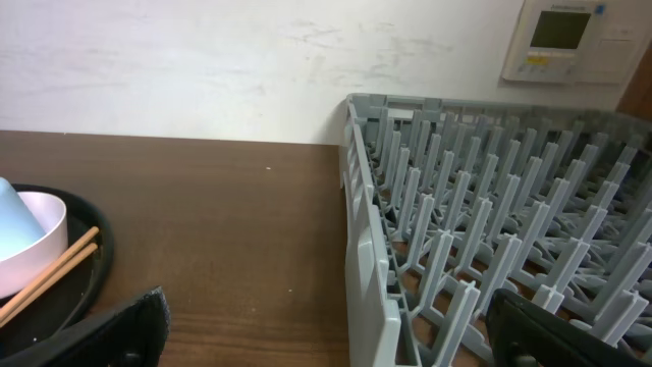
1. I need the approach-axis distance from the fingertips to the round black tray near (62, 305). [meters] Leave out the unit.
0.139
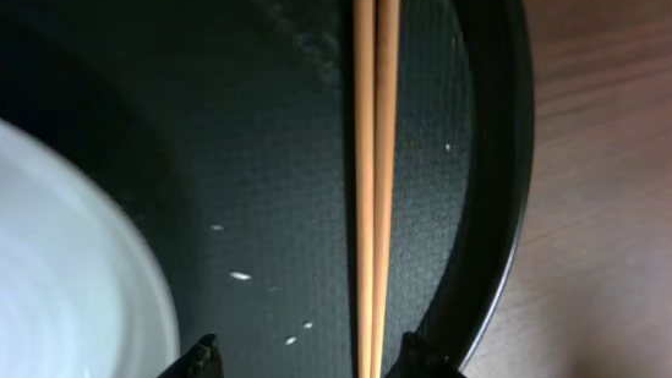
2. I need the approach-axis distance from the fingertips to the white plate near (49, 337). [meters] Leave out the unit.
0.044
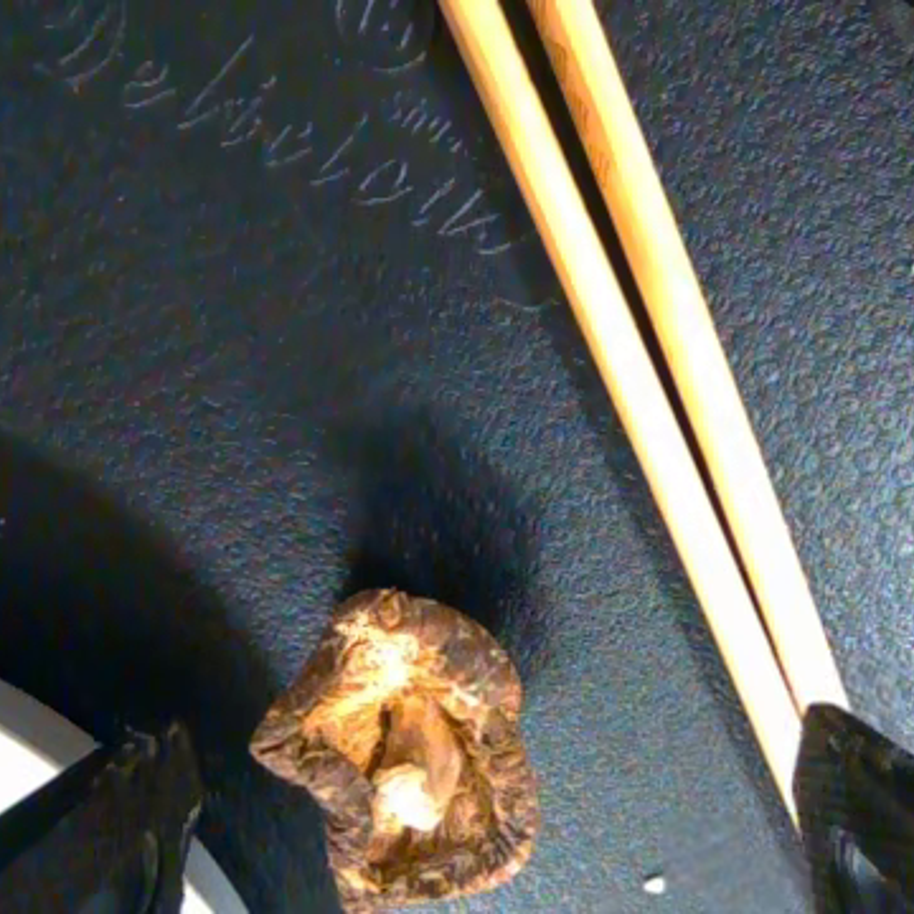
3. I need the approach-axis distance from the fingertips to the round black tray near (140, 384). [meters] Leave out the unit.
0.043
